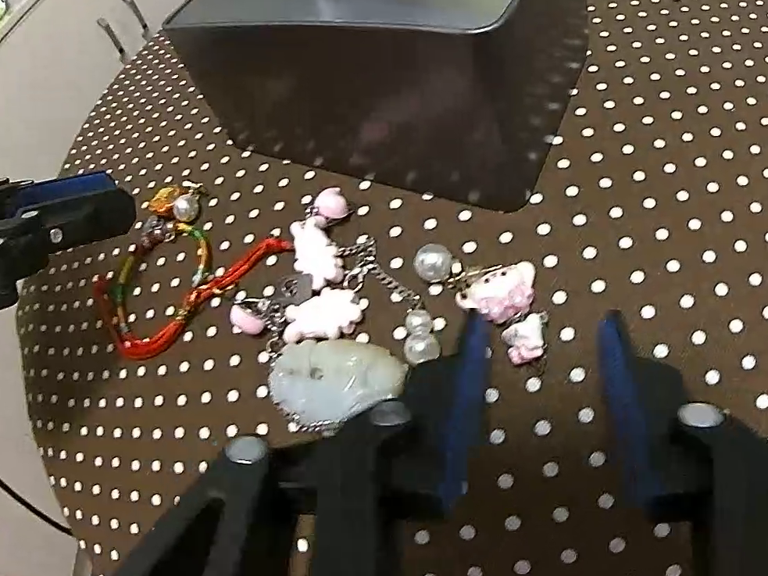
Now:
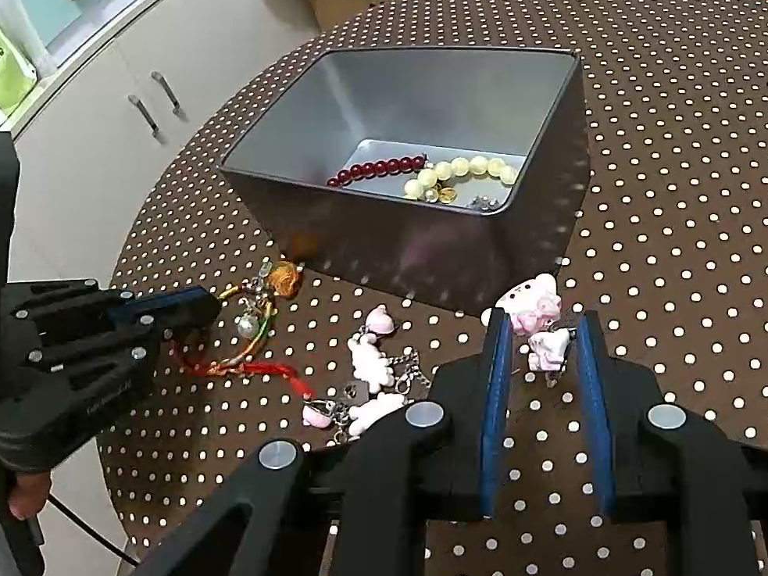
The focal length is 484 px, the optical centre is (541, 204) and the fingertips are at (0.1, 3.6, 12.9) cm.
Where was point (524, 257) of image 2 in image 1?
[513, 128]
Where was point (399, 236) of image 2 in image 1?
[362, 103]
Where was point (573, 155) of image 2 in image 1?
[566, 33]
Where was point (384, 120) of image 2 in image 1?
out of view
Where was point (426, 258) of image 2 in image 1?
[392, 133]
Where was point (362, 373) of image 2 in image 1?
[305, 265]
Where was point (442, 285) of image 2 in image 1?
[409, 165]
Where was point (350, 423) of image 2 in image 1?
[286, 326]
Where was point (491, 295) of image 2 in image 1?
[468, 175]
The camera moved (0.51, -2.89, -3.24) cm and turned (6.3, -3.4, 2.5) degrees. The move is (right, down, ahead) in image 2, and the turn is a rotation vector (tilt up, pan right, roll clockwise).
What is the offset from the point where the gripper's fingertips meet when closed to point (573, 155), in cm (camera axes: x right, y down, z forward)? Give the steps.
Match in image 1: (566, 33)
Lens distortion: too large to triangulate
Depth by eye ≈ 19.9 cm
Right of the camera = (x - centre x) × depth / focal length = (573 - 541) × 19.9 / 484 = 1.3 cm
Down from the camera = (y - centre y) × depth / focal length = (155 - 204) × 19.9 / 484 = -2.0 cm
Offset = (right, down, depth) - fingertips = (1.3, -2.0, 19.9) - (0.1, 3.6, 12.9) = (1.2, -5.6, 7.0) cm
Between the fingers? no
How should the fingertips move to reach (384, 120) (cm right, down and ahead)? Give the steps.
Match in image 1: out of view, so can't triangulate
Depth by eye ≈ 26.4 cm
Right of the camera ≈ -9.0 cm
Down from the camera ≈ -4.8 cm
Offset = (right, down, depth) - fingertips = (-9.0, -4.8, 26.4) - (0.1, 3.6, 12.9) = (-9.1, -8.4, 13.5) cm
Between the fingers? no
